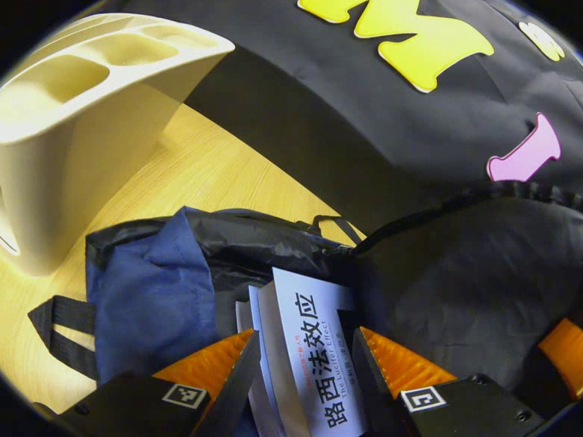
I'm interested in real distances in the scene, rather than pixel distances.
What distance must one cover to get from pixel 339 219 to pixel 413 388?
0.461m

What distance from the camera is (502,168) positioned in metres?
0.353

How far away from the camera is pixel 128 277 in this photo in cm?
13.0

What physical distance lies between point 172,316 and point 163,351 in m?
0.030

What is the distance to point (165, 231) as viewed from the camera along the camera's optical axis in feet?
0.530

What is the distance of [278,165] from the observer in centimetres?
47.9

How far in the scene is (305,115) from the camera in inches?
15.68

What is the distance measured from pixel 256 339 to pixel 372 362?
0.072 m

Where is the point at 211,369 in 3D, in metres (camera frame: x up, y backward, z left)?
(-0.078, -0.084, 0.039)

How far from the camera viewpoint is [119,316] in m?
0.112

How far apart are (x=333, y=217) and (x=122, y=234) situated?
1.375ft

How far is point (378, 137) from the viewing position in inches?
15.89

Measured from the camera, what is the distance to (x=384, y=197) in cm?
48.5

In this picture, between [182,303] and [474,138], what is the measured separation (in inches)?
22.04

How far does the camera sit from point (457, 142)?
0.368 metres

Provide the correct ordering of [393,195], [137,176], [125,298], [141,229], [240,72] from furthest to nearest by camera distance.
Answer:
[393,195] > [240,72] > [137,176] > [141,229] > [125,298]

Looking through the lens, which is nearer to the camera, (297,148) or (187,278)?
(187,278)

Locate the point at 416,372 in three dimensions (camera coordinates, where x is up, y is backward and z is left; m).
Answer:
(-0.079, -0.074, -0.056)

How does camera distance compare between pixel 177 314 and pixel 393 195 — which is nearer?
pixel 177 314

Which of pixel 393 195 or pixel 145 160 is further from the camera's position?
pixel 393 195

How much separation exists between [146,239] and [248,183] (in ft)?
0.792

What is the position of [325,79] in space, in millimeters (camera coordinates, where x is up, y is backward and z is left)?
(284, -350, -53)

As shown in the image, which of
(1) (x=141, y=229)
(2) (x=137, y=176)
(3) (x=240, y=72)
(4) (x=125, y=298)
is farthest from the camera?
(3) (x=240, y=72)
